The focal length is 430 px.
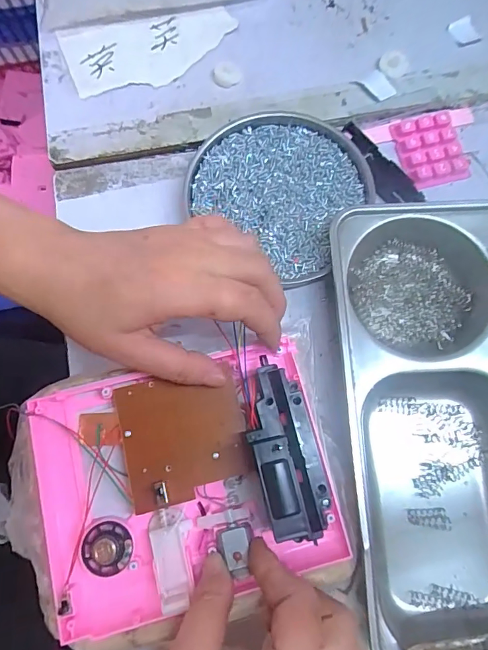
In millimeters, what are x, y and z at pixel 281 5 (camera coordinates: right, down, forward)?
(33, -281, 378)

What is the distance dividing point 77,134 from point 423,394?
0.330m

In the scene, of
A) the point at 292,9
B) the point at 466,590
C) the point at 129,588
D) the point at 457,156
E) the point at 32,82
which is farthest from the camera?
the point at 32,82

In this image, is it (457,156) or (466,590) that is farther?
(457,156)

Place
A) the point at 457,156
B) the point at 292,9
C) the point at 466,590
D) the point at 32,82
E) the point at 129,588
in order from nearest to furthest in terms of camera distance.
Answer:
the point at 129,588 → the point at 466,590 → the point at 457,156 → the point at 292,9 → the point at 32,82

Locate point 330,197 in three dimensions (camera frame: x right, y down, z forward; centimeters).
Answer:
(6.6, -9.7, 32.8)

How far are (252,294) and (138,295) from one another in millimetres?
60

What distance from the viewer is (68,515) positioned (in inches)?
9.62

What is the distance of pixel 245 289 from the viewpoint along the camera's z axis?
23.2cm

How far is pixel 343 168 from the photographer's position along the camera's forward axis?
12.91 inches

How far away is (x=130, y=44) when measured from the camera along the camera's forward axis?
0.367 m

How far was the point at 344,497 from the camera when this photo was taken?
0.260 metres

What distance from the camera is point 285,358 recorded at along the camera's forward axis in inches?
10.78

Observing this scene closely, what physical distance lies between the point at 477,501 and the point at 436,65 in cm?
34.4

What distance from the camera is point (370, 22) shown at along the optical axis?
14.76 inches

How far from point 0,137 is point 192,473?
0.880m

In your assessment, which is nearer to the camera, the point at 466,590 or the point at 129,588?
the point at 129,588

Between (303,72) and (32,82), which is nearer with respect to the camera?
(303,72)

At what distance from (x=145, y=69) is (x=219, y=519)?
0.351 meters

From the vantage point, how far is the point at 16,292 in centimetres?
23.6

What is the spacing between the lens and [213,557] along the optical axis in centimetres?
23.5

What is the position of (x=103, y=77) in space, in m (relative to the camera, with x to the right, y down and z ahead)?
(-0.118, -0.207, 0.361)

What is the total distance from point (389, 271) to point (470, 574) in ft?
0.674
